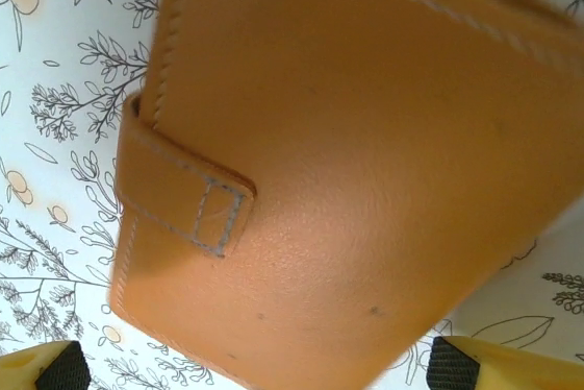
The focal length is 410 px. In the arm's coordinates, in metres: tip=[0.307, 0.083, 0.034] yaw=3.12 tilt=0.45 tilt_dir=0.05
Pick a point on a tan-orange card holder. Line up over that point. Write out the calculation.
Tan-orange card holder: pixel (334, 161)
Going straight down, the gripper lands at: (267, 342)
Gap right in the image ≈ 0.013 m
Gap up in the image ≈ 0.048 m
Image right, in the arm's axes = (cos(yaw), sin(yaw)) = (cos(3.12), sin(3.12)) = (-1.000, 0.022)
Image up, in the arm's axes = (-sin(yaw), cos(yaw)) = (-0.022, -1.000)
Move = gap right × image right + gap up × image up = 0.013 × (-1.000, 0.022) + 0.048 × (-0.022, -1.000) = (-0.014, -0.048) m
New position = tip + move = (0.307, 0.083) + (-0.014, -0.048) = (0.293, 0.035) m
Distance to move = √((-0.014)² + (-0.048)²) = 0.050 m
Already lined up (within 0.02 m)? 0.050 ≥ 0.02, so no
